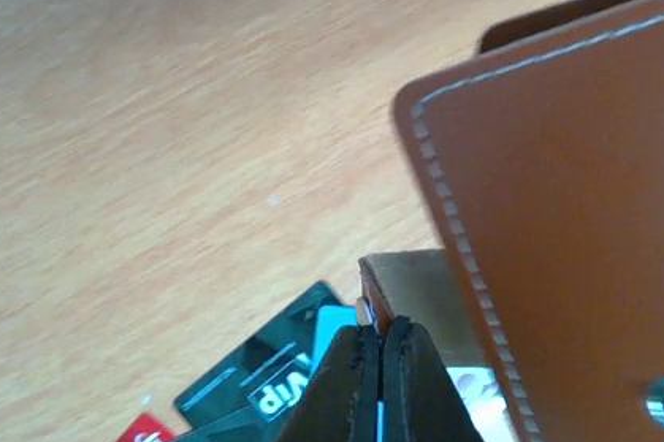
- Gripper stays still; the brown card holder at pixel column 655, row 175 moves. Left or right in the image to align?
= left
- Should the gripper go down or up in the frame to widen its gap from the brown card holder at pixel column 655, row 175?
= down
